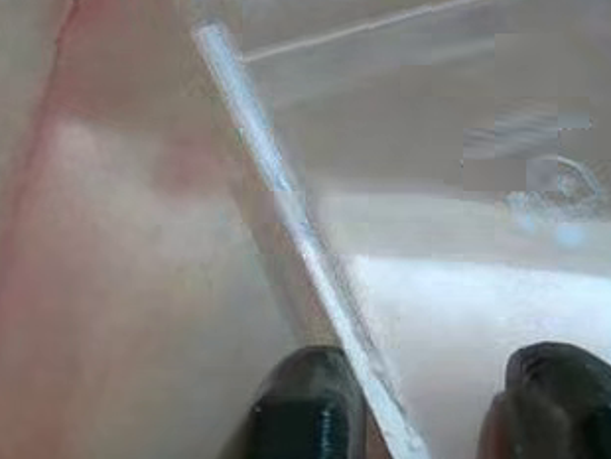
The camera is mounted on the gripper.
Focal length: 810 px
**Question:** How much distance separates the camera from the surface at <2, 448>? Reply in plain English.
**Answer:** The surface at <2, 448> has a depth from the camera of 4.0 in.

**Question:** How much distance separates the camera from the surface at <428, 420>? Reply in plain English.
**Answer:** The surface at <428, 420> has a depth from the camera of 4.1 in.

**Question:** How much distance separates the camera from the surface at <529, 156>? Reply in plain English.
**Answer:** The surface at <529, 156> has a depth from the camera of 5.2 in.

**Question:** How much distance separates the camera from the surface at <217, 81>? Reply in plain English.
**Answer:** The surface at <217, 81> has a depth from the camera of 5.3 in.

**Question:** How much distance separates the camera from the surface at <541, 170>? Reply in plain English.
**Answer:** The surface at <541, 170> has a depth from the camera of 5.1 in.

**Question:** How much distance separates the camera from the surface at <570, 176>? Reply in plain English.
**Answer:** The surface at <570, 176> has a depth from the camera of 5.1 in.

